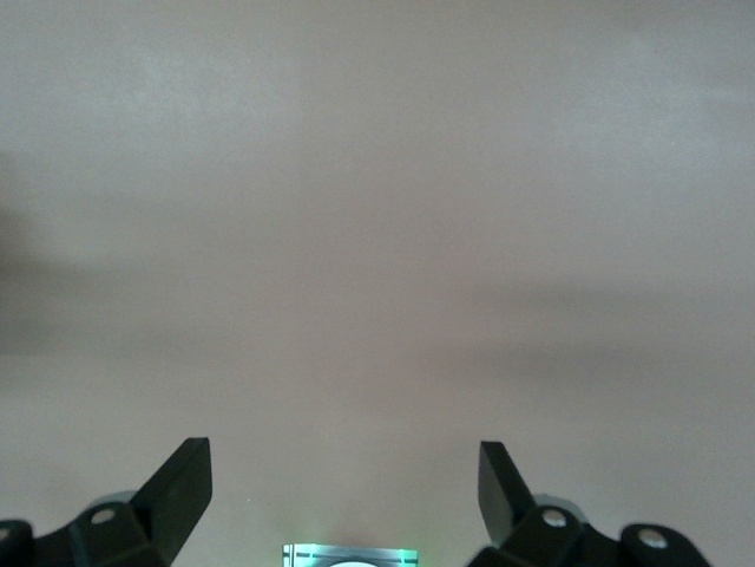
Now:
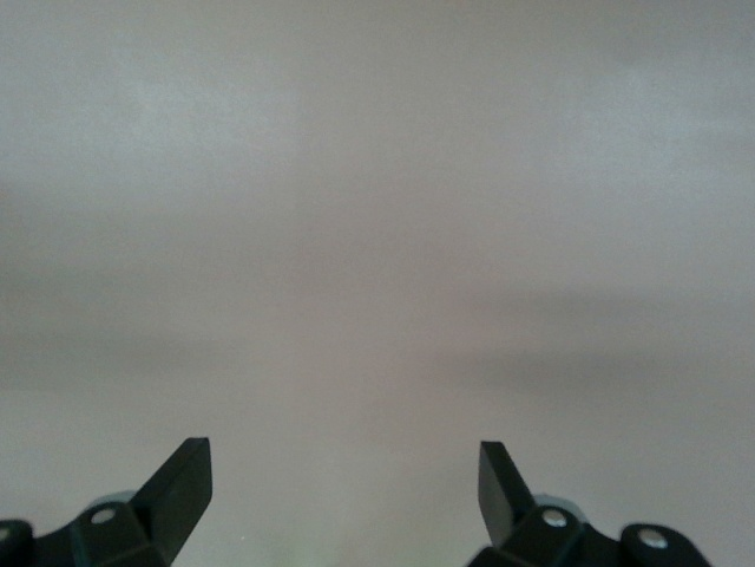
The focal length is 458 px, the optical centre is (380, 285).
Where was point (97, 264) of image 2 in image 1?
[103, 230]
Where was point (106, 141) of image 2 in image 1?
[111, 107]
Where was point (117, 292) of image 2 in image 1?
[123, 259]
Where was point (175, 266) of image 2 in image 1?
[180, 233]
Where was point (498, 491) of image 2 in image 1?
on the gripper
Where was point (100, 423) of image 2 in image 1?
[108, 389]
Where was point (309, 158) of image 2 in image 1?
[313, 125]
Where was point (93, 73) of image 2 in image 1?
[97, 38]
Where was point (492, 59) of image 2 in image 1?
[495, 25]
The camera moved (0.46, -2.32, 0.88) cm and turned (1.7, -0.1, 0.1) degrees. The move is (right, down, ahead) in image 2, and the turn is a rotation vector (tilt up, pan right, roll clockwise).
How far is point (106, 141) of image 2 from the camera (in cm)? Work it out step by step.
In image 1: (111, 107)
Lens distortion: small
Corrected for the turn = (111, 107) rotated by (-1.7, 0.1, -0.1) degrees = (115, 123)
Parallax in y = 123 - 141 = -18 px
Pixels from centre = 123 - 285 = -162 px
Depth = (focal length * move down - pixels from centre * move ahead) / parallax = (458 * (-2.32) - (-162) * 0.88) / (-18) = (-1062.56 - (-142.56)) / (-18) = -920 / (-18) = 51.1 cm
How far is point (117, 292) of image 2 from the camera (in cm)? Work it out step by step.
In image 1: (123, 259)
Lens distortion: small
Corrected for the turn = (123, 259) rotated by (-1.7, 0.1, -0.1) degrees = (124, 273)
Parallax in y = 273 - 292 = -19 px
Pixels from centre = 273 - 285 = -12 px
Depth = (focal length * move down - pixels from centre * move ahead) / parallax = (458 * (-2.32) - (-12) * 0.88) / (-19) = (-1062.56 - (-10.56)) / (-19) = -1052 / (-19) = 55.4 cm
